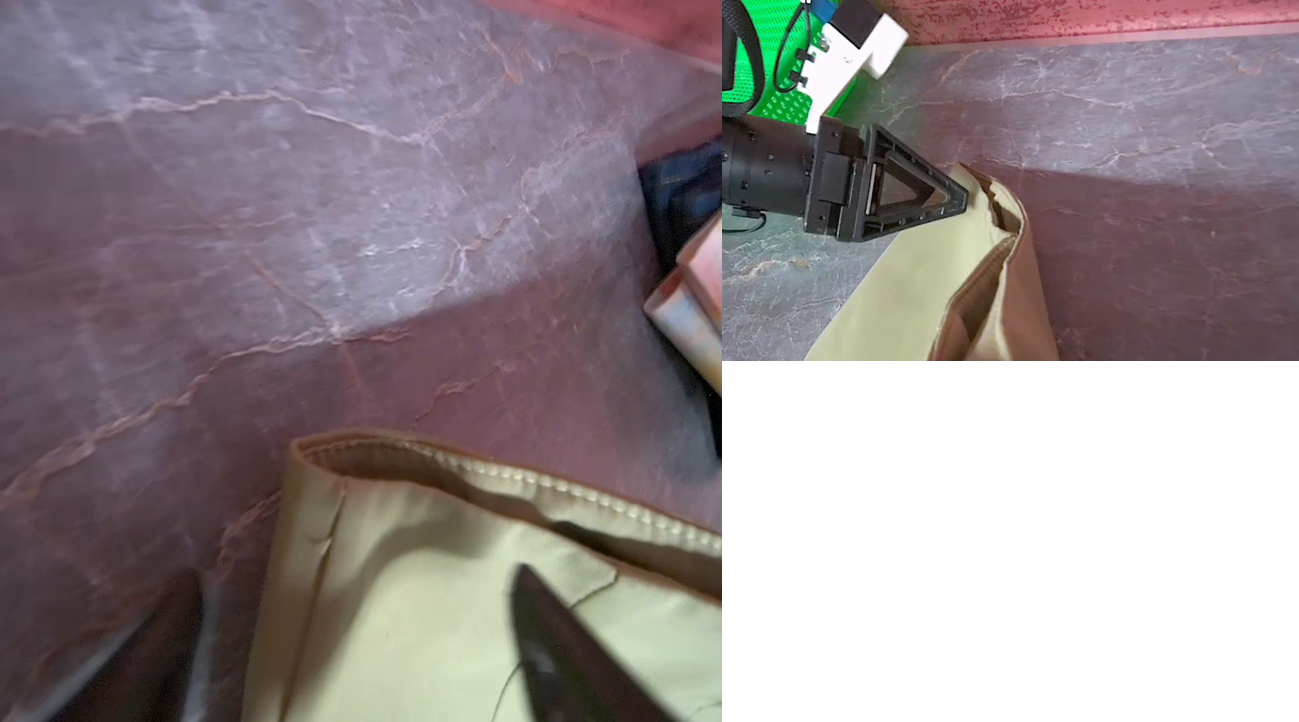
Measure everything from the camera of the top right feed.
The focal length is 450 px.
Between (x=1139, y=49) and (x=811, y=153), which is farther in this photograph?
(x=1139, y=49)

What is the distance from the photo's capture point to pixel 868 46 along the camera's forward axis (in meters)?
0.388

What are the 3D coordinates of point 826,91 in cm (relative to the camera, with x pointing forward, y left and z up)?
(40.0, 17.1, 7.7)

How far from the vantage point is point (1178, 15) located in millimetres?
399

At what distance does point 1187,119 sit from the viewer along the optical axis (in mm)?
341

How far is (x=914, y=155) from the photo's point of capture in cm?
26.9

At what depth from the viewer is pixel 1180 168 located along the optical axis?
1.056ft

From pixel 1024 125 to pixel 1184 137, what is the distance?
0.121m

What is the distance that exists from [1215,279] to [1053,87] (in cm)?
19.7

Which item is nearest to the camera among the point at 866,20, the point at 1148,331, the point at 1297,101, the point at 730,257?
the point at 1148,331

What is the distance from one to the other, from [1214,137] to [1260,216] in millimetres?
61

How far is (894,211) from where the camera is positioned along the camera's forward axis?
270 mm

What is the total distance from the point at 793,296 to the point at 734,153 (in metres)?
0.175

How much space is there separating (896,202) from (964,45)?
237 millimetres

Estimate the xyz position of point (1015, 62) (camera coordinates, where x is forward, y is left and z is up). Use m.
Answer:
(0.436, 0.000, 0.101)

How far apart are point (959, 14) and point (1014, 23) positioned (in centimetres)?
6.1

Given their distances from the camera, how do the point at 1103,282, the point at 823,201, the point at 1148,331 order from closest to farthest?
the point at 823,201, the point at 1148,331, the point at 1103,282

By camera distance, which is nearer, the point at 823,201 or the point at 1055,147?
the point at 823,201

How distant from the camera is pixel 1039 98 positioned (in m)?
0.401

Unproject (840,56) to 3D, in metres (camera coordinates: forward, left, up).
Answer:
(0.397, 0.155, 0.104)

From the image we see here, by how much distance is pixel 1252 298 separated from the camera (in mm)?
263

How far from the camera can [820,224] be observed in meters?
0.246

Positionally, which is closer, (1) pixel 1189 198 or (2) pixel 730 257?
(1) pixel 1189 198
